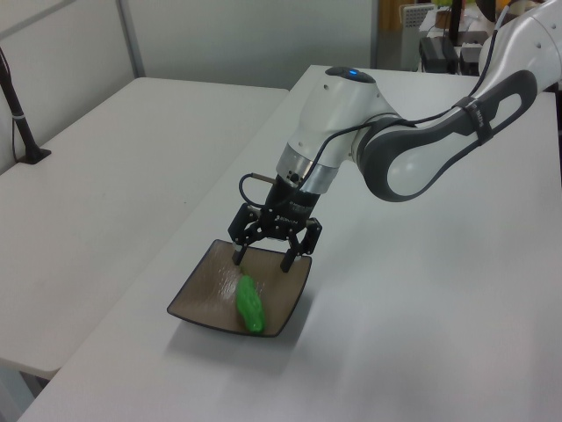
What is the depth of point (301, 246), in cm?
89.8
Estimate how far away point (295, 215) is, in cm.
81.1
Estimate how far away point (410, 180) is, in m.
0.701
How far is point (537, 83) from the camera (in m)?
0.725
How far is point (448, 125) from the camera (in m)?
0.696
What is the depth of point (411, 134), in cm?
70.3
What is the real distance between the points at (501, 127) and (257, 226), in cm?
38.8
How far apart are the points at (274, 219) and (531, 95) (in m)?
0.402
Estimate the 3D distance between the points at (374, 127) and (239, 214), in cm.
24.5
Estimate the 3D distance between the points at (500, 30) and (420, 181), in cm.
25.8
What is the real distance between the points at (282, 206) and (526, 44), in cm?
40.3
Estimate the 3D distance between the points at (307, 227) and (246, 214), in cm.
11.6
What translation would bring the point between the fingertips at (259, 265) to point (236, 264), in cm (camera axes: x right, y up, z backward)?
-3.5, 0.6, 3.3
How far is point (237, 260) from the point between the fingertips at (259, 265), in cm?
5.0
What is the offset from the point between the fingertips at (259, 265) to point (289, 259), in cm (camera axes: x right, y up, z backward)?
5.0, 1.0, -0.4
